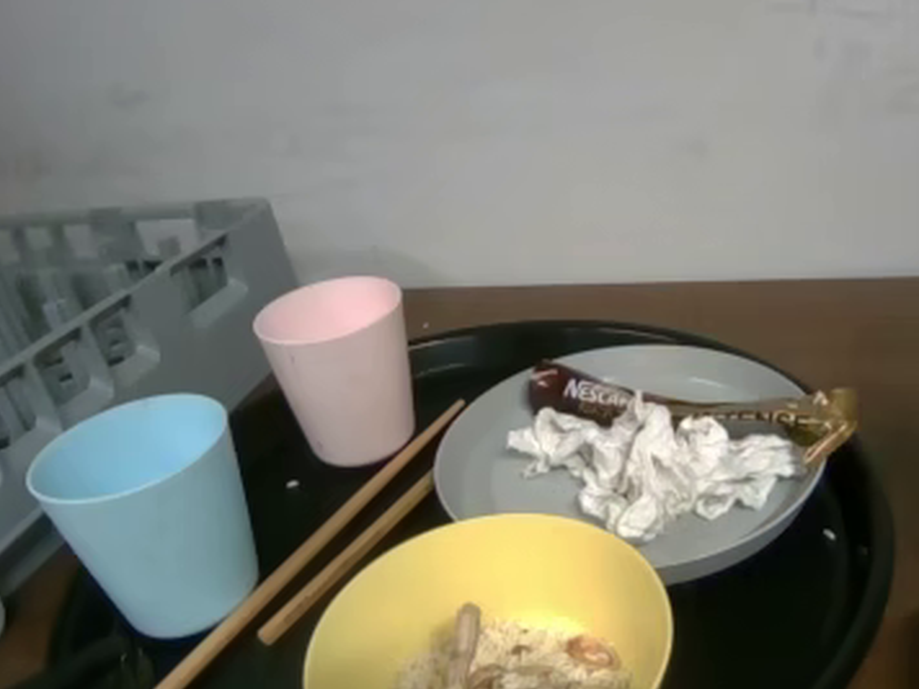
<question>After rotating the image 360 degrees, does the pink cup at pixel (349, 427) appear to the left of the light-blue cup at pixel (143, 491)?</question>
<answer>no</answer>
<question>Which side edge, right or left, could the grey-green plate at pixel (693, 375) reach with the shorter sideways trip?</question>
<answer>right</answer>
<question>In this photo, which way should my eyes move to go from the pink cup at pixel (349, 427) to the light-blue cup at pixel (143, 491), right or left?</question>
<answer>left</answer>
